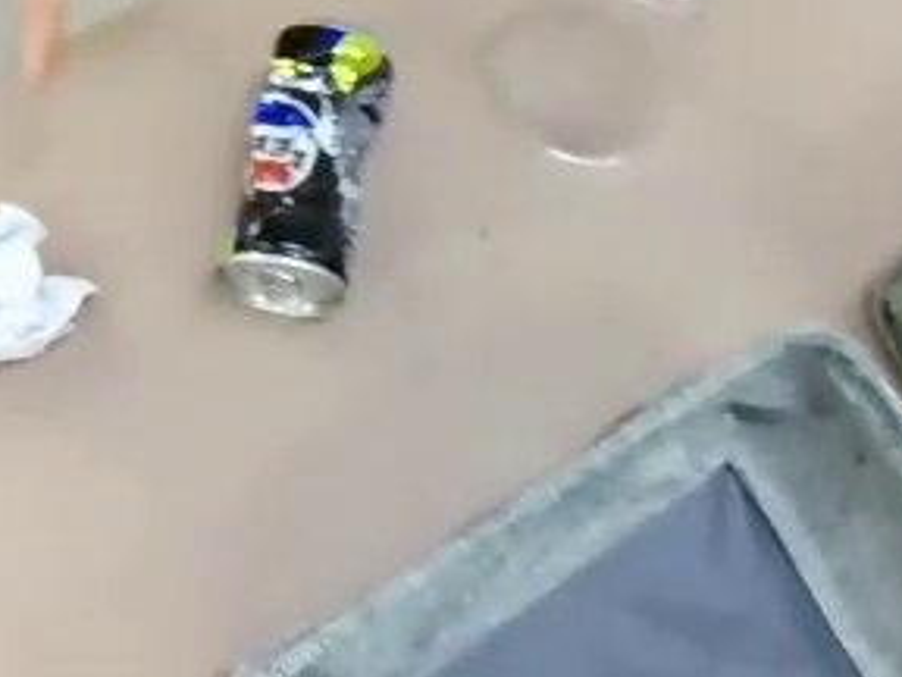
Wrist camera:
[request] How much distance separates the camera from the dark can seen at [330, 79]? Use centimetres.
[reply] 42.7 cm
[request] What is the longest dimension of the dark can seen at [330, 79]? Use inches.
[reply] 4.5 in
